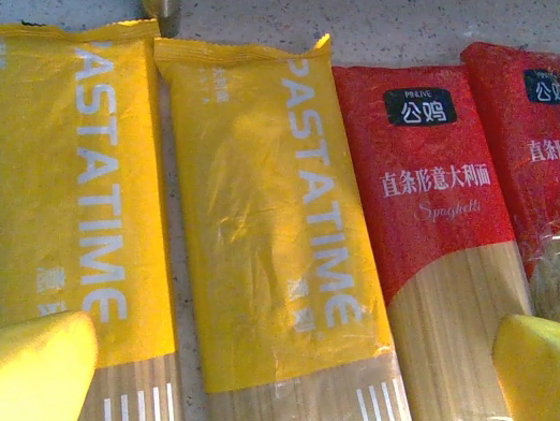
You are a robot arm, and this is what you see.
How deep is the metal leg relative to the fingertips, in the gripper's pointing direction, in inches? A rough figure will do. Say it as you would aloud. Six inches.
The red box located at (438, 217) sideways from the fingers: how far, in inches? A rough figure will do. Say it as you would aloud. Three inches to the right.
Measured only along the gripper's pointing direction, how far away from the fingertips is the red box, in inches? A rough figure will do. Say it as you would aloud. Four inches.
